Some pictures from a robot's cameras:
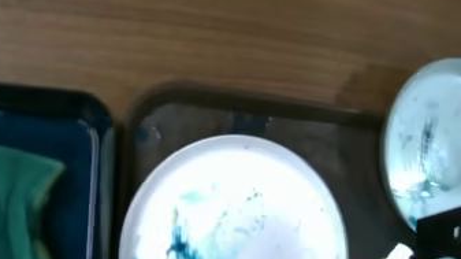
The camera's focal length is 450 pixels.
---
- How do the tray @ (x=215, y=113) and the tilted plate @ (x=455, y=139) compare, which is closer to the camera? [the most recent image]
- the tray
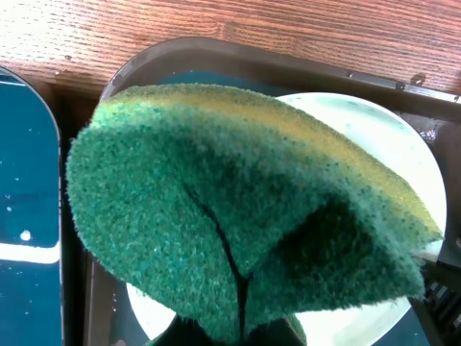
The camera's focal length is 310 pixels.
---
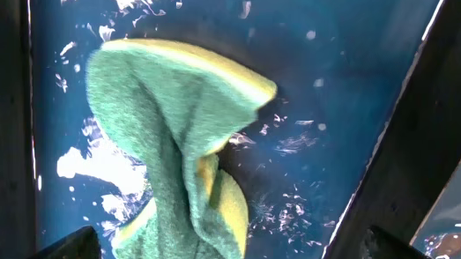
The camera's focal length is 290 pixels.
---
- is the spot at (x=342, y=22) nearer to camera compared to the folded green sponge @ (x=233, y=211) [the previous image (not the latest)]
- no
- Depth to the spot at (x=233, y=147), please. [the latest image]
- about 14.6 cm
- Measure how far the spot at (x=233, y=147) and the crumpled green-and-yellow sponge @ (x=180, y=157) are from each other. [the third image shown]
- about 4.1 cm
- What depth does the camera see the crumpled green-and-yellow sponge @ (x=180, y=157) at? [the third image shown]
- about 11.1 cm
